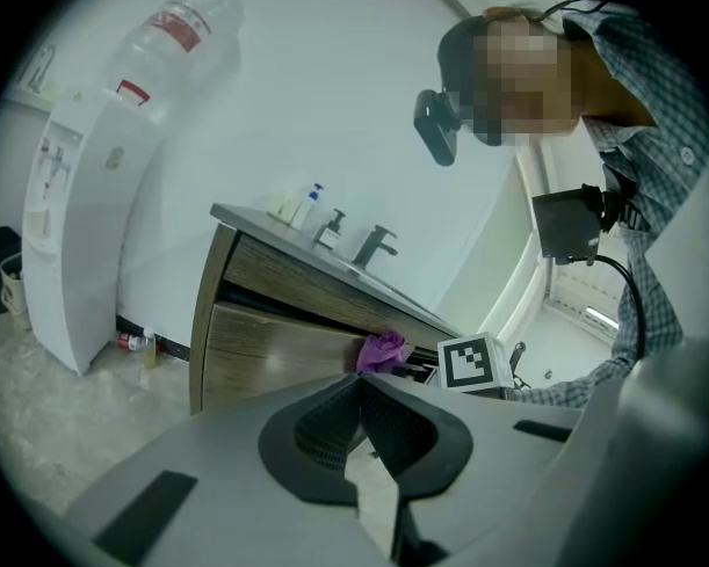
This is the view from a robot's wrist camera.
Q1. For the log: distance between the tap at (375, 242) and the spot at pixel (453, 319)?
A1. about 41.1 inches

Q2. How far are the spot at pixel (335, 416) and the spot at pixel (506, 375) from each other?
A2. about 8.2 inches

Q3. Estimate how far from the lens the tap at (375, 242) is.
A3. about 27.1 inches

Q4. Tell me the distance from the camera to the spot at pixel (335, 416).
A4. about 3.1 inches

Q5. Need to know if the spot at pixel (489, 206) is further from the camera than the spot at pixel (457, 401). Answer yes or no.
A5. yes

